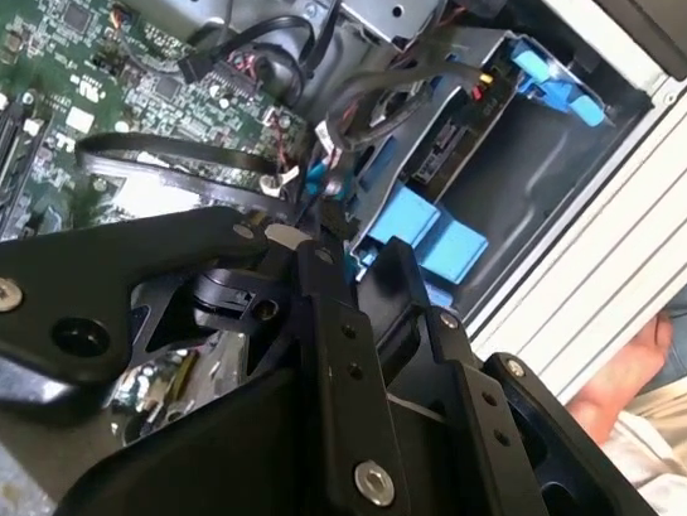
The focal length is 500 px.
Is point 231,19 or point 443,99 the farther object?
point 231,19

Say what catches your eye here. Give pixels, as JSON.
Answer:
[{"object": "flat black disk wire", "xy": [165, 152]}]

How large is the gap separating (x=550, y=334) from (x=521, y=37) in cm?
34.2

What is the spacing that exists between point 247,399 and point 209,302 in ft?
0.099

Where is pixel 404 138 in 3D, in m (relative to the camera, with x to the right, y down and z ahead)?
(0.028, -0.056, 0.235)

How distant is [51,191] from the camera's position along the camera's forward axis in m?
0.321

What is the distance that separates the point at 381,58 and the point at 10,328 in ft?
0.945

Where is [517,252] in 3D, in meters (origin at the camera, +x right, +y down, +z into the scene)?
(0.082, -0.002, 0.236)

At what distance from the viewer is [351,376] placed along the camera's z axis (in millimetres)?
80

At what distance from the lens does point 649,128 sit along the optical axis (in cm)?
20.6

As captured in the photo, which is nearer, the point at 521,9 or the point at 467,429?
the point at 467,429

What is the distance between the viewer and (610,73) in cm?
20.2

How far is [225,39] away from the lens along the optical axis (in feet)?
1.004

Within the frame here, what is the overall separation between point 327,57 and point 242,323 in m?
0.264

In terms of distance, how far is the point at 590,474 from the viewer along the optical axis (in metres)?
0.089

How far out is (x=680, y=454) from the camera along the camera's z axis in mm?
624

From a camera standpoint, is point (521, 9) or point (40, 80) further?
point (40, 80)

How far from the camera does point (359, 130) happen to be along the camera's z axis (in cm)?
24.2
